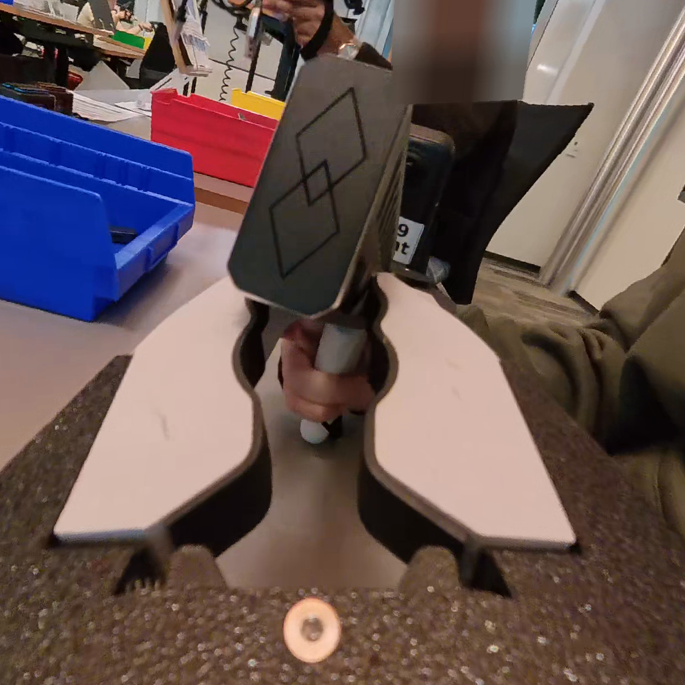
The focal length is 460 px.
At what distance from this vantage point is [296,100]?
92 millimetres

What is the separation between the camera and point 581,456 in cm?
7.7

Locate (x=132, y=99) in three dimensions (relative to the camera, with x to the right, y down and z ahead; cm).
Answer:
(-61.5, -71.2, 125.8)

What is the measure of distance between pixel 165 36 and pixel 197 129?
385.0cm

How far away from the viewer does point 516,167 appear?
46.39 inches

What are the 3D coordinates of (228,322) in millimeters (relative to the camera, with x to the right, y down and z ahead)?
(-26, -5, 101)

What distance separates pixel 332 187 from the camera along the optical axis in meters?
0.092

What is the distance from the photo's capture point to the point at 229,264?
95 mm

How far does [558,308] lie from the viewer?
3512 millimetres

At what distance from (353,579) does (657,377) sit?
0.812ft

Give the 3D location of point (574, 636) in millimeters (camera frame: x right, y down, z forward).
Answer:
(26, 33, 56)

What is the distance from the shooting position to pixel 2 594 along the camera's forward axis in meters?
0.055

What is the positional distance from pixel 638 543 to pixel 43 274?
35.5 centimetres

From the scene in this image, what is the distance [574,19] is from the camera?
377.3cm

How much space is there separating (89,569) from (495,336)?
0.350 m

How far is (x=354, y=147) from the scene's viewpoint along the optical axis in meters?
0.091
